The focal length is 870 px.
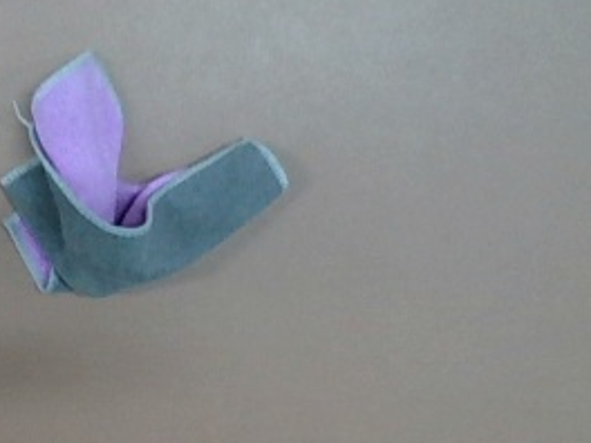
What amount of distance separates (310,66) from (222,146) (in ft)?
0.25

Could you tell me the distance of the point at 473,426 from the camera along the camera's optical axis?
62.4 cm

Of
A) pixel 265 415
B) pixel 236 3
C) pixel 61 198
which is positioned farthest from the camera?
pixel 265 415

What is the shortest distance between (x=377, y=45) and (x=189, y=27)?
0.395ft

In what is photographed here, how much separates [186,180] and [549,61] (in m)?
0.25

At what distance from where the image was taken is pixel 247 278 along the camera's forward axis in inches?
22.88

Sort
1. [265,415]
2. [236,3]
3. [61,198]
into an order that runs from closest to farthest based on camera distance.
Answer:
[61,198]
[236,3]
[265,415]

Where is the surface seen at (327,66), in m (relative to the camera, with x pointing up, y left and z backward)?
(0.099, -0.019, -0.572)

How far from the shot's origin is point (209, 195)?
1.812 ft

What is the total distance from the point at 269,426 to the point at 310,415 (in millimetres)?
29

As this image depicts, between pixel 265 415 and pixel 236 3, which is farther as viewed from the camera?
pixel 265 415

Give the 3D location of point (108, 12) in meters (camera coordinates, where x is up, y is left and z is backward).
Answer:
(0.131, 0.118, -0.541)

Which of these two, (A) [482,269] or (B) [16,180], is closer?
(B) [16,180]

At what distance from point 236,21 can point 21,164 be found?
0.16 meters

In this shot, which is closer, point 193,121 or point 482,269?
point 193,121

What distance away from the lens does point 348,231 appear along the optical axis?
1.933 ft

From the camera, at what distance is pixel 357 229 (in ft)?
1.94

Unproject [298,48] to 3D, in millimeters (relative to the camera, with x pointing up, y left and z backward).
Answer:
(110, 0, -567)

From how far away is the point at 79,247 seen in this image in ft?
1.75

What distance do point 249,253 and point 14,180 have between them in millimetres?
161

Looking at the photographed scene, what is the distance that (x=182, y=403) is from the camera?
0.58 m

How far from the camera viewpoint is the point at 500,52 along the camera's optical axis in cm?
59.0

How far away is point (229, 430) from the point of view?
0.59 meters
